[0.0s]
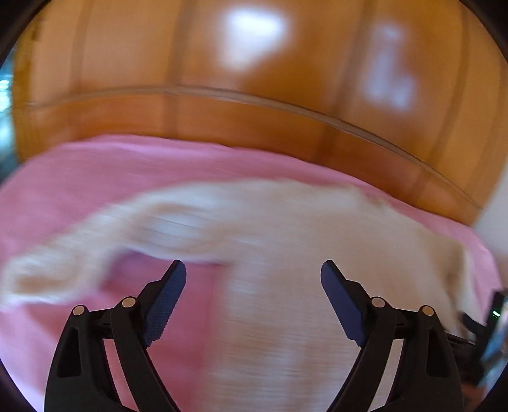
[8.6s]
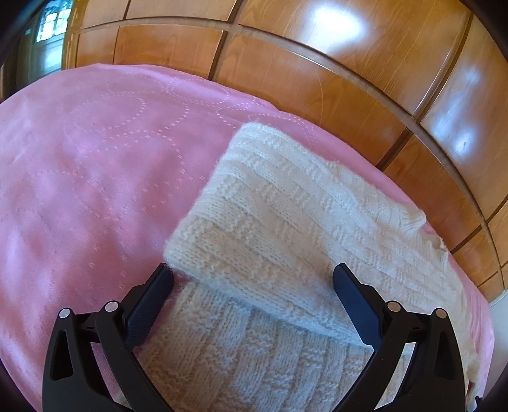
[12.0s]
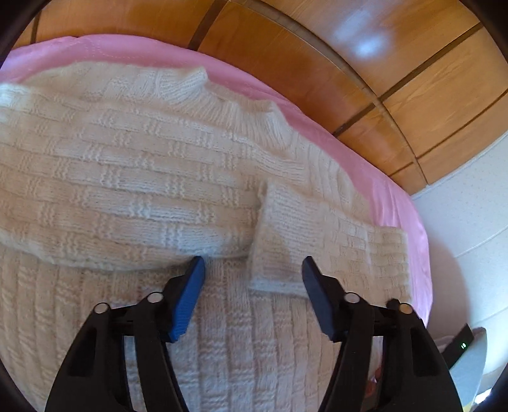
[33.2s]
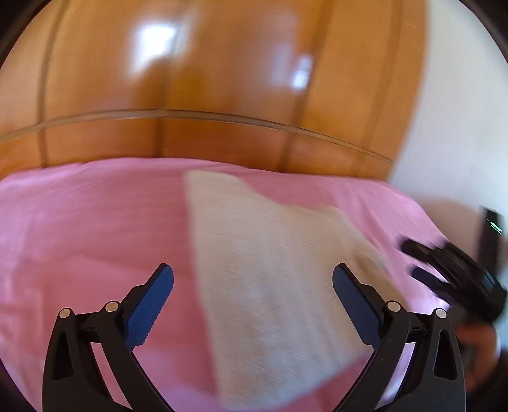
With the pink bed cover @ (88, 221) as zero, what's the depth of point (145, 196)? 8.5 centimetres, approximately.
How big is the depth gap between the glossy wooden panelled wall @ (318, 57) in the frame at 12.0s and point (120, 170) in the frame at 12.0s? Around 16.4 centimetres, I think.
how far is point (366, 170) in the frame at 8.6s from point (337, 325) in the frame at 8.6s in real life Around 27.3 centimetres.
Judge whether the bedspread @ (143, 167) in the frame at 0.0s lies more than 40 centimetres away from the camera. Nope
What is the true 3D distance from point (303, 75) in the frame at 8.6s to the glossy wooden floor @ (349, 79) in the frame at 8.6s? About 8.3 centimetres apart.
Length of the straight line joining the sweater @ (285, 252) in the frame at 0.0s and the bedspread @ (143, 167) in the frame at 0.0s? It comes to 29.5 centimetres.
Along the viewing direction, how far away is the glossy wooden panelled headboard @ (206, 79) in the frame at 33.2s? 39.1 centimetres or so.
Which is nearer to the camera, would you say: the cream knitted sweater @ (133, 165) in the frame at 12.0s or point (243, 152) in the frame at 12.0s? It's the cream knitted sweater @ (133, 165) in the frame at 12.0s.
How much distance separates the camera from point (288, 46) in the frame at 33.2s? About 38.4 centimetres from the camera.
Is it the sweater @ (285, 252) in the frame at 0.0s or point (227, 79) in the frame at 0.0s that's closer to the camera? That's the sweater @ (285, 252) in the frame at 0.0s.
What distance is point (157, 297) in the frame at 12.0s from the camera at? 7.2 centimetres, roughly.
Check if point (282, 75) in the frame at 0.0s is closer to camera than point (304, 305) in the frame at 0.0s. Nope
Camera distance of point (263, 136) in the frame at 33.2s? Maybe 53.6 centimetres.
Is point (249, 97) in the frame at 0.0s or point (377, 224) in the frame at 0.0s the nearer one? It's point (377, 224) in the frame at 0.0s.
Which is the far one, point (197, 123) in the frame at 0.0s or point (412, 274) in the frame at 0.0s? Point (197, 123) in the frame at 0.0s is the more distant one.
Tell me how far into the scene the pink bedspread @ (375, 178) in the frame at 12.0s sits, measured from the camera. Approximately 41.9 centimetres.
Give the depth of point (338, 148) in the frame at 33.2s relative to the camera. Maybe 65.1 centimetres.
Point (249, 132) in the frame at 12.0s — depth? It's 16.4 centimetres away.
